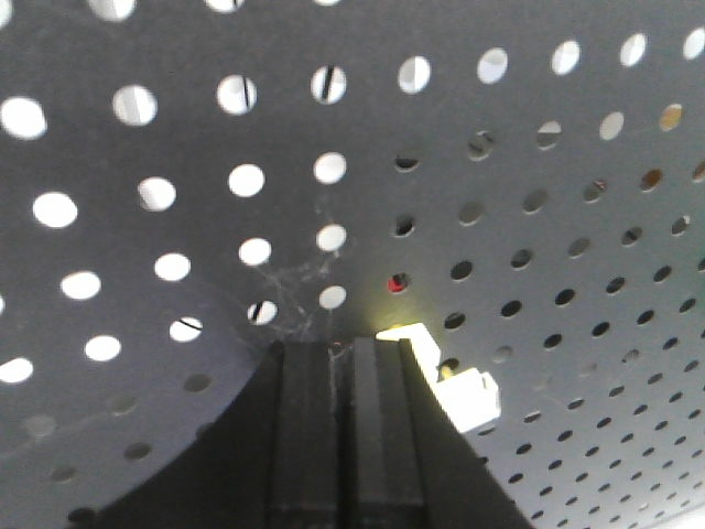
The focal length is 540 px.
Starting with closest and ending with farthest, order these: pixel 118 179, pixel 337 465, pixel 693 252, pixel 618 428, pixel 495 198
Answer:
pixel 337 465, pixel 118 179, pixel 495 198, pixel 693 252, pixel 618 428

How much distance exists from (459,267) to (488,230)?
0.011 metres

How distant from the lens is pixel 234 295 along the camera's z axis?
121 millimetres

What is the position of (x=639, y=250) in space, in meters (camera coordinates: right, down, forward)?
(0.082, 0.003, 0.149)

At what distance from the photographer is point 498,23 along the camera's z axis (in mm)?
105

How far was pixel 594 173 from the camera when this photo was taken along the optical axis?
0.130 metres

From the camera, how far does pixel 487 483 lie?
7.2 centimetres

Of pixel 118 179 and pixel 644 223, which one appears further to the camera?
pixel 644 223

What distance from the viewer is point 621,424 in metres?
0.202

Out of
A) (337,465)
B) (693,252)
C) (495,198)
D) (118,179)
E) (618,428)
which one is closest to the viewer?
(337,465)

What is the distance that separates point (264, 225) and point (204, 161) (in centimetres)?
1.9

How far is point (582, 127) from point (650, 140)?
0.069 feet

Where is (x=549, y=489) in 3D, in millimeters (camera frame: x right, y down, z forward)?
(82, 97, 213)

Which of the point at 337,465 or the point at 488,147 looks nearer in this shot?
the point at 337,465

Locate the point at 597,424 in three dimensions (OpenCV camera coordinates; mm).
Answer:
(92, 66, 195)

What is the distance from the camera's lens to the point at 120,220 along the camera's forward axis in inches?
4.09

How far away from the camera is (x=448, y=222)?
0.126 m

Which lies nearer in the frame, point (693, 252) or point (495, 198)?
point (495, 198)

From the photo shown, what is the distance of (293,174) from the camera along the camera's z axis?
11.0 centimetres

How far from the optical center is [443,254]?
13.0cm

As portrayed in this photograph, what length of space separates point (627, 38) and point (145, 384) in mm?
129

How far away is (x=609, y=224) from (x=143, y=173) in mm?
112
